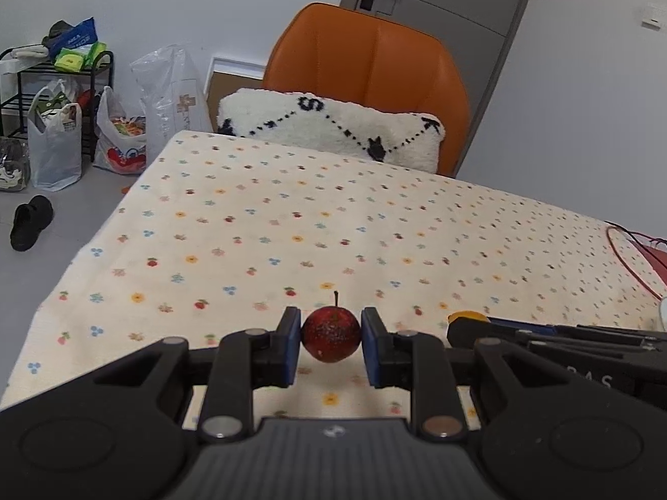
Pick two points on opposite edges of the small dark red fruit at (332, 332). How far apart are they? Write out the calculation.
Actual span ≈ 2.2 cm
Endpoints: (313, 311), (351, 353)
Span in pixels = √((351 - 313)² + (353 - 311)²) = 57 px
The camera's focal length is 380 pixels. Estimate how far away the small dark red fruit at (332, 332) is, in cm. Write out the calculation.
Depth = focal length · actual span / span in pixels = 380 · 2.2 / 57 = 14.7 cm
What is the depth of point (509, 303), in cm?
28.0
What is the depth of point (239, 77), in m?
1.550
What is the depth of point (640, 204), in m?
0.888
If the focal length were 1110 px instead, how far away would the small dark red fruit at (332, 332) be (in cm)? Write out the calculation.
Depth = focal length · actual span / span in pixels = 1110 · 2.2 / 57 = 42.8 cm
